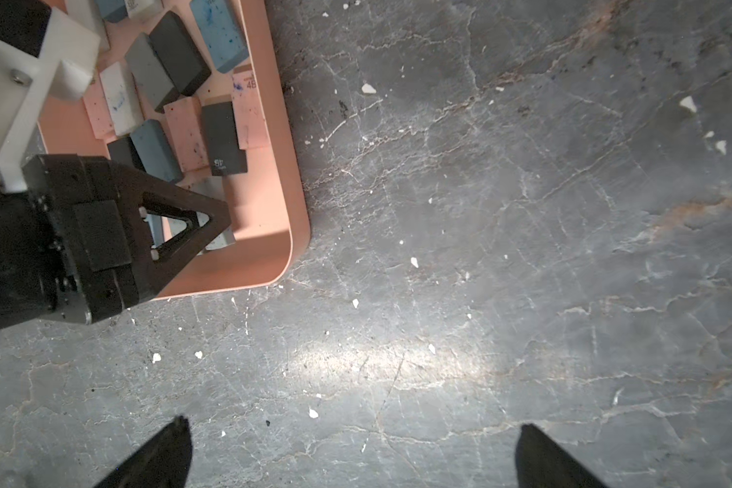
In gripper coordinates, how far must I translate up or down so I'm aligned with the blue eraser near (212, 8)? Up: 12.5cm.
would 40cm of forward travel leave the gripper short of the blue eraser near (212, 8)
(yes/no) No.
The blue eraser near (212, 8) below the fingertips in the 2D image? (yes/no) No.
